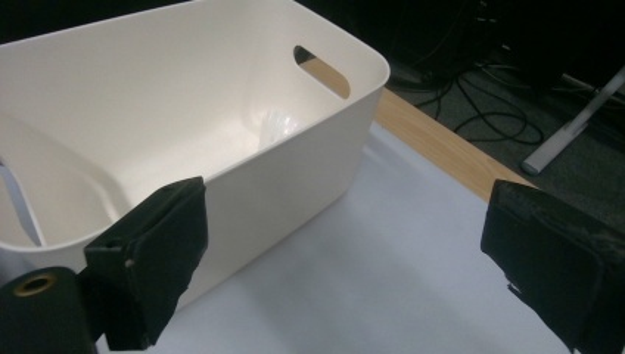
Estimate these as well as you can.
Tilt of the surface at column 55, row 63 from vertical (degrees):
2
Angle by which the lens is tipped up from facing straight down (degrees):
39
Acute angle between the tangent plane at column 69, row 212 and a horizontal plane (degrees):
79
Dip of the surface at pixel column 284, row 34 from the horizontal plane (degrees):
88
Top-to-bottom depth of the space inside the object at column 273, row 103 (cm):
14.4
